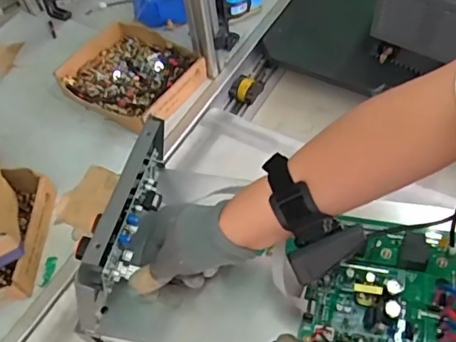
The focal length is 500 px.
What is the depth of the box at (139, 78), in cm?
92.6
